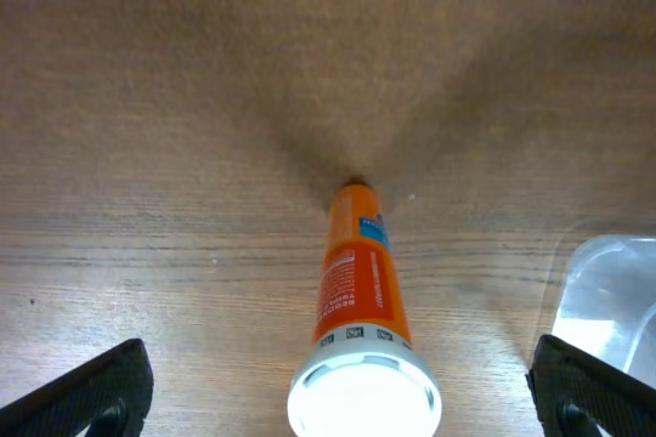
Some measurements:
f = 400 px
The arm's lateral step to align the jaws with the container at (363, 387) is 0.2 inches right.
